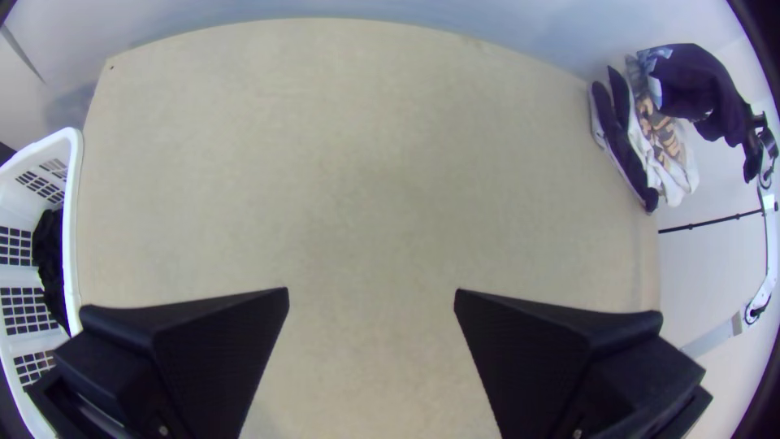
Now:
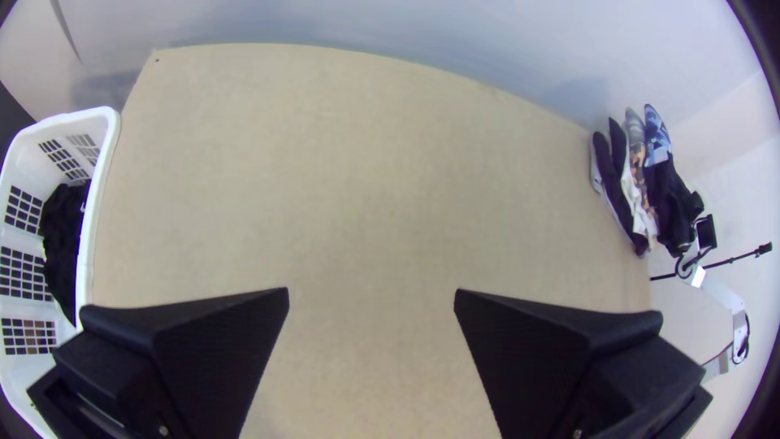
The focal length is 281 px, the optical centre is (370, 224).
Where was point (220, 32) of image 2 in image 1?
[177, 23]
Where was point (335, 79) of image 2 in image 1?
[297, 51]
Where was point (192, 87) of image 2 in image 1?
[148, 88]
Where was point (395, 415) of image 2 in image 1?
[399, 407]
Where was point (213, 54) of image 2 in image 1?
[167, 48]
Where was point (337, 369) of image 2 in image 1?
[332, 368]
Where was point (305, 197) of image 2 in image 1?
[275, 187]
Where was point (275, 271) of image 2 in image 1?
[254, 271]
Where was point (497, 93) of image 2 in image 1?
[483, 47]
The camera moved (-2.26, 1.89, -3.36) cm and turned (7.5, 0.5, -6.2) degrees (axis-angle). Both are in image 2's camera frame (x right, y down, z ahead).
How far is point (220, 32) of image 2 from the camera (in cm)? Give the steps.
Match in image 1: (177, 23)
Lens distortion: too large to triangulate
Estimated depth ~ 40.7 cm
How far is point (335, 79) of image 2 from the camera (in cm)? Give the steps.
Match in image 1: (297, 51)
Lens distortion: too large to triangulate
Estimated depth ~ 35.9 cm
